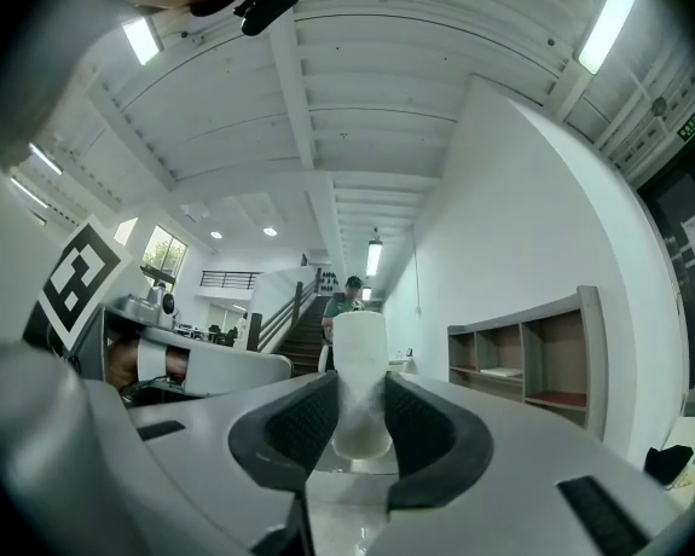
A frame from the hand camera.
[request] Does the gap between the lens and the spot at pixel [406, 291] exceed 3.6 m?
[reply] no
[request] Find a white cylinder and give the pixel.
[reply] [362, 383]
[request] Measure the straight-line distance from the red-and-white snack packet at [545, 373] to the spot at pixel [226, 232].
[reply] not found
